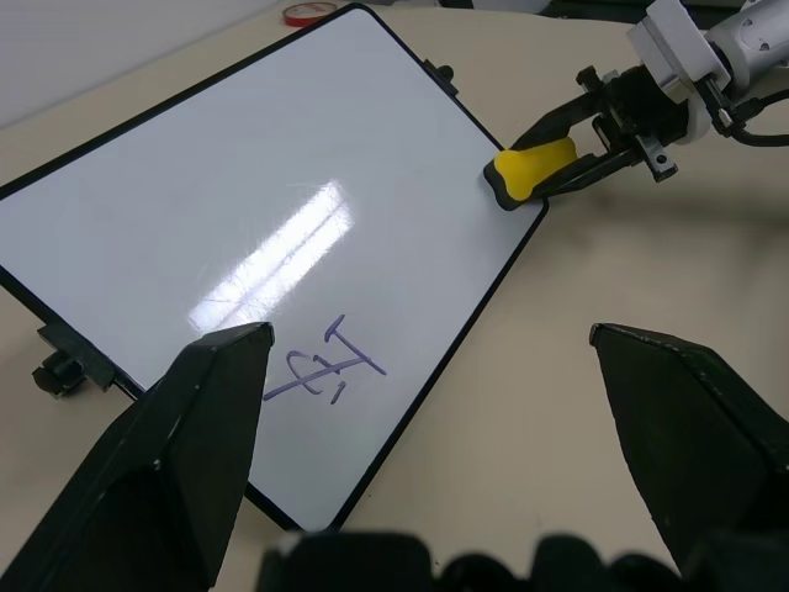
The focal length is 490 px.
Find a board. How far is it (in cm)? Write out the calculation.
Pixel: (305, 194)
Edge pixels: (146, 112), (442, 367)
Apparent size = sqrt((442 - 146)**2 + (367 - 112)**2) = 391 px
Real size ~ 20.7 cm
Depth = focal length * real size / apparent size = 490 * 20.7 / 391 = 25.9 cm
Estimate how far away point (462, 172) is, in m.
0.346
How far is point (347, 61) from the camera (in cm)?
32.8
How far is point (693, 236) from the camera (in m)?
0.361
